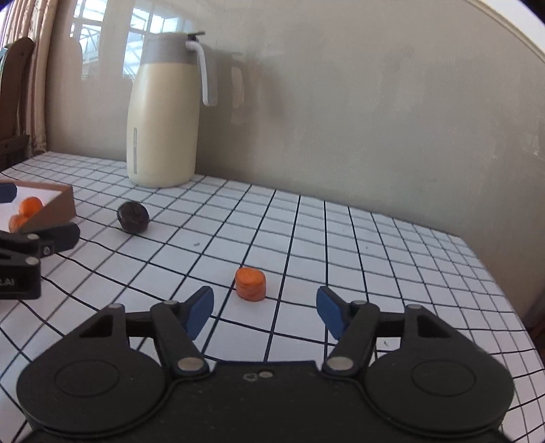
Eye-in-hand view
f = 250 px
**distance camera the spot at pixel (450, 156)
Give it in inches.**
16.0

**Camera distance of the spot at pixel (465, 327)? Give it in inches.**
8.7

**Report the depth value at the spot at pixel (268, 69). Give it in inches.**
16.2

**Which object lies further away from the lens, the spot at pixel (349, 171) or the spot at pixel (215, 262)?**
spot at pixel (349, 171)

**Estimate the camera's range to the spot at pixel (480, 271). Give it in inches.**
13.2

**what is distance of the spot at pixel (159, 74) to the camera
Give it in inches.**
12.6

